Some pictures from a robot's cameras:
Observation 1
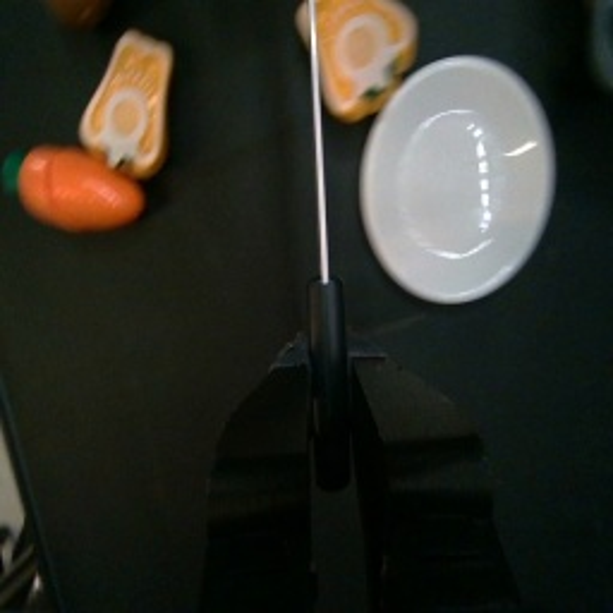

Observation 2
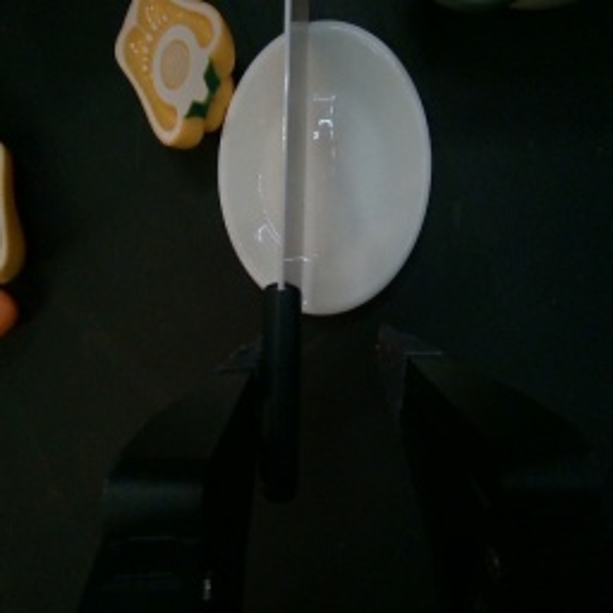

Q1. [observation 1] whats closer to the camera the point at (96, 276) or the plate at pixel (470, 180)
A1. Looks like the plate at pixel (470, 180).

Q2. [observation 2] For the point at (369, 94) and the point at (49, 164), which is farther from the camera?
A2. My answer is the point at (49, 164).

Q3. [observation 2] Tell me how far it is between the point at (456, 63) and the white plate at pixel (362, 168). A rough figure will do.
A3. Roughly 6 cm in a straight line.

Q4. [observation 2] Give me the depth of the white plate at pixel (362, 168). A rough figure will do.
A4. About 18 cm.

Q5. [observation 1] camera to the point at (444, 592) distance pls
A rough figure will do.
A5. The point at (444, 592) sits about 6 cm away.

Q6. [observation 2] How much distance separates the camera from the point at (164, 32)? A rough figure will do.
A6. It's about 17 cm away.

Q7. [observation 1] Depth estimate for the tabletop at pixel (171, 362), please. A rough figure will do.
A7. Estimated at 26 cm.

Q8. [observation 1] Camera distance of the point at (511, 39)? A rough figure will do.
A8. The camera is 21 cm from the point at (511, 39).

